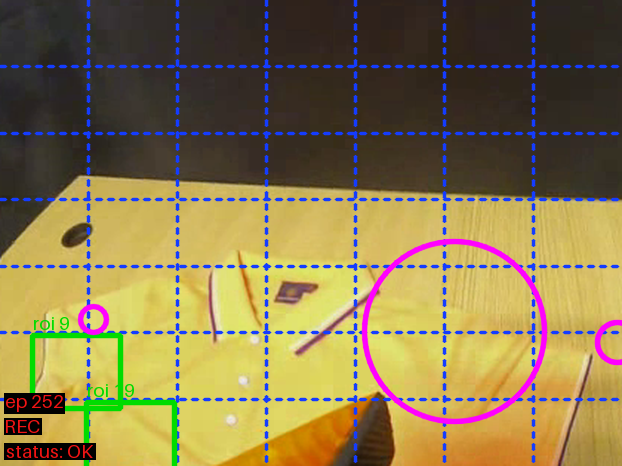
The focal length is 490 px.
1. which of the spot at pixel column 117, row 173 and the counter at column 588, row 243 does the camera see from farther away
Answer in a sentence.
The spot at pixel column 117, row 173 is the more distant one.
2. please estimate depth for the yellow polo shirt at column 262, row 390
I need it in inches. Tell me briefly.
13.5 inches, roughly.
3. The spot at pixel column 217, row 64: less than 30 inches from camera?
yep
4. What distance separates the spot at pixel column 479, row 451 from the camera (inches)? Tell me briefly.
Maybe 10.5 inches.
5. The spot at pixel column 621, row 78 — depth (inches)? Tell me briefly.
12.9 inches.
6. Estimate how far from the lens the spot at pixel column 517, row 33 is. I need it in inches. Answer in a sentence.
I'd say 13.2 inches.
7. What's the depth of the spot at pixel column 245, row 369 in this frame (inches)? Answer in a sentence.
I'd estimate 14.3 inches.
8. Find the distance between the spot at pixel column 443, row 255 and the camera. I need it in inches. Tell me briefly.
17.0 inches.
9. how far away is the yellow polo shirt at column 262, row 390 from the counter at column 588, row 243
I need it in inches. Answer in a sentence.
It comes to 13.1 inches.
